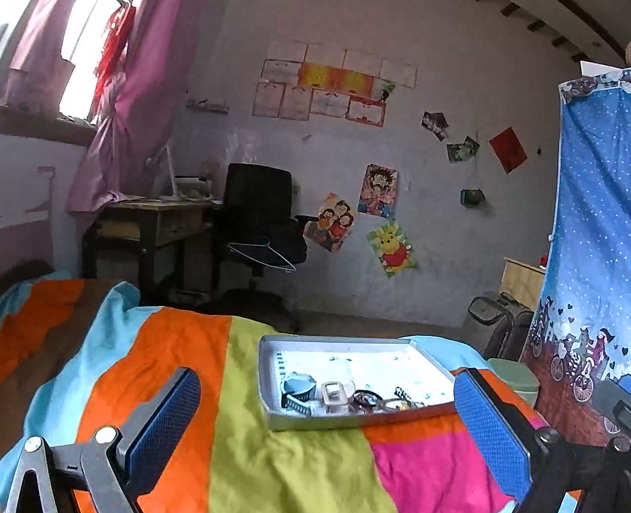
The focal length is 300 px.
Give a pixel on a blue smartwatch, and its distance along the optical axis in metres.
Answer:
(299, 387), 0.444 metres

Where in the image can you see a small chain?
(404, 397)

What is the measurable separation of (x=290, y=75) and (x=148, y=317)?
2.048 meters

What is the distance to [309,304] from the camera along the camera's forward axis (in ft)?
7.478

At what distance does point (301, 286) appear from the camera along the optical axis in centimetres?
225.7

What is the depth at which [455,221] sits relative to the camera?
2.227m

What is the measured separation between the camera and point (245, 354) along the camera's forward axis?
0.567m

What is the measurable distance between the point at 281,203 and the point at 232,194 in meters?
0.337

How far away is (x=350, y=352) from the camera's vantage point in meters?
0.637

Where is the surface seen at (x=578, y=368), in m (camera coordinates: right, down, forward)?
(0.938, 0.373, 0.717)

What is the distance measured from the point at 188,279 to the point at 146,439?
7.611 ft

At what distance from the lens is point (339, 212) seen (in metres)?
2.183

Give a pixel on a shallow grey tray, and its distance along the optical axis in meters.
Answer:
(278, 421), 0.369 meters

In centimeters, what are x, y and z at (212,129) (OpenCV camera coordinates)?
(-76.2, -94.8, 202.0)

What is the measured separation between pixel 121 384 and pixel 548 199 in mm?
3220

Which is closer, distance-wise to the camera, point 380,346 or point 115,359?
point 115,359

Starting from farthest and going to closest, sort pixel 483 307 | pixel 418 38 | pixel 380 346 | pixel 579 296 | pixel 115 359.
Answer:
pixel 418 38
pixel 483 307
pixel 579 296
pixel 380 346
pixel 115 359

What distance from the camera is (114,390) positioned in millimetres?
333

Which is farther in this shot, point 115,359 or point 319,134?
point 319,134

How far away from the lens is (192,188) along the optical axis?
5.578ft
